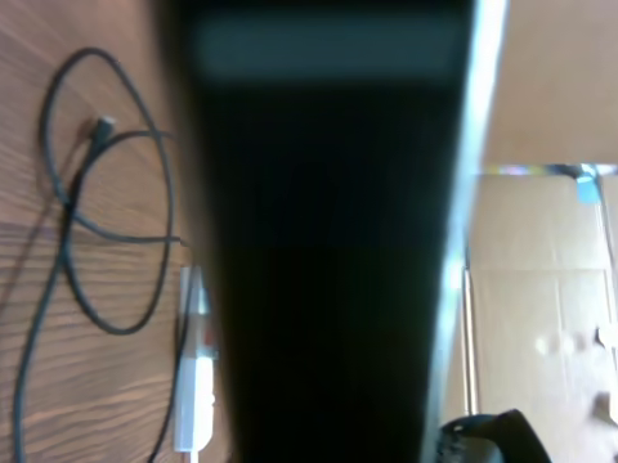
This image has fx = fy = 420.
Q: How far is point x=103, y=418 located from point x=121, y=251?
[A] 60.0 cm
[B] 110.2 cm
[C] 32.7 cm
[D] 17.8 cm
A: C
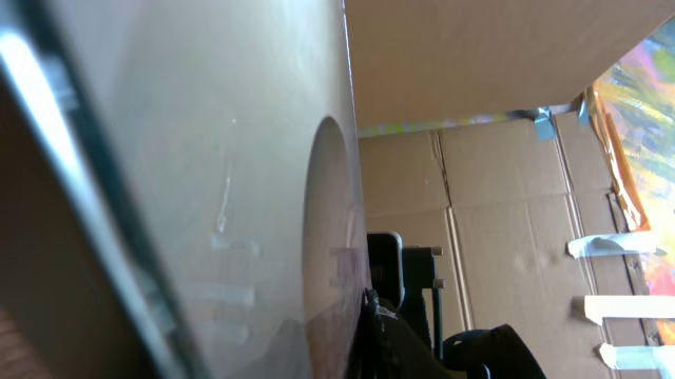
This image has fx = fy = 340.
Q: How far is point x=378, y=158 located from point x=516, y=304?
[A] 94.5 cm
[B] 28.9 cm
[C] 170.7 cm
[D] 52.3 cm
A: D
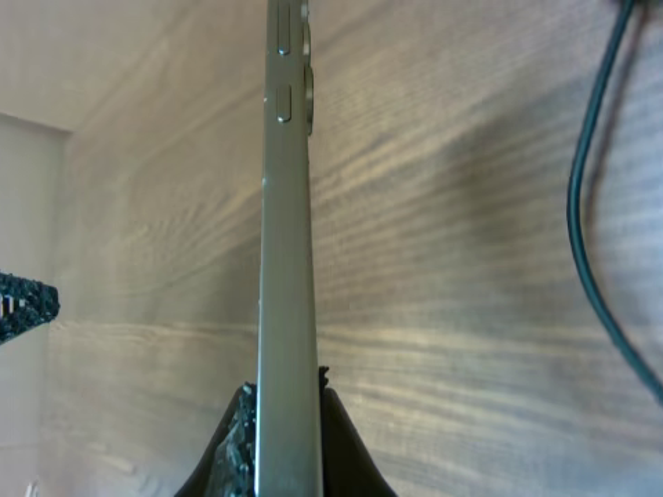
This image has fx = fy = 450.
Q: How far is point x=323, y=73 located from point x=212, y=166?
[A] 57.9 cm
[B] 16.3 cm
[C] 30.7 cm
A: B
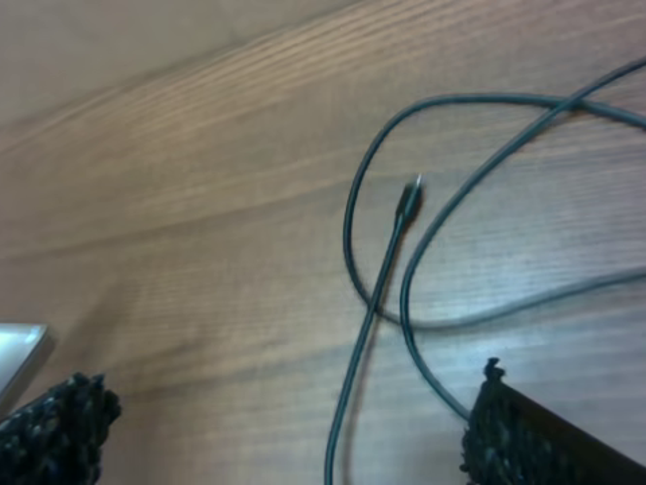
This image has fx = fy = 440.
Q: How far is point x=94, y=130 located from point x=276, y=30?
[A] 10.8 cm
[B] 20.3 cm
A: B
